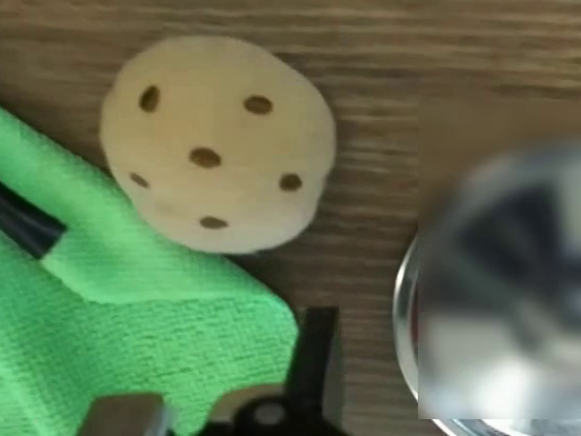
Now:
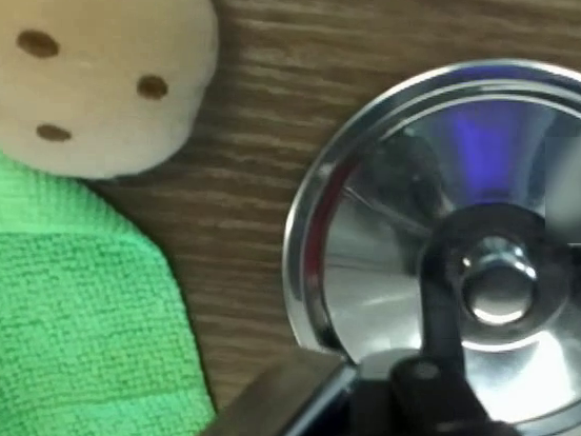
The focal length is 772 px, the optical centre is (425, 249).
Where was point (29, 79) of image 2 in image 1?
[198, 184]
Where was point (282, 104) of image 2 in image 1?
[384, 181]
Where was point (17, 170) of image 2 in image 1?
[174, 249]
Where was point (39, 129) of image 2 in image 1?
[202, 220]
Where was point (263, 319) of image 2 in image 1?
[373, 357]
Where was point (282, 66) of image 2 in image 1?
[383, 150]
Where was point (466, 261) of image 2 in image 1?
[548, 308]
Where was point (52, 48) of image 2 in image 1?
[215, 160]
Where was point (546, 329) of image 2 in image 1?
out of view
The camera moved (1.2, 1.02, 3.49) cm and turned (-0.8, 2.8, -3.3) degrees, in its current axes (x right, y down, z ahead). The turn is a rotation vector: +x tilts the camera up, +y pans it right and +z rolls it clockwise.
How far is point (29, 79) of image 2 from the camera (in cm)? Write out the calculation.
In image 1: (198, 184)
Lens distortion: small
Without the rotation = (198, 184) rotated by (0.8, -2.8, 3.3) degrees = (161, 158)
Disparity in x = 161 - 29 = 132 px
Pixels from centre = 161 - 425 = -264 px
Depth = (focal length * move right - pixels from centre * move ahead) / disparity = (772 * 1.2 - (-264) * 3.49) / 132 = (926.4 - (-921.36)) / 132 = 1847.76 / 132 = 14.0 cm
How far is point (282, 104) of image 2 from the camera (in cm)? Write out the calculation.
In image 1: (384, 181)
Lens distortion: small
Without the rotation = (384, 181) rotated by (0.8, -2.8, 3.3) degrees = (350, 167)
Disparity in x = 350 - 282 = 68 px
Pixels from centre = 350 - 425 = -75 px
Depth = (focal length * move right - pixels from centre * move ahead) / disparity = (772 * 1.2 - (-75) * 3.49) / 68 = (926.4 - (-261.75)) / 68 = 1188.15 / 68 = 17.5 cm
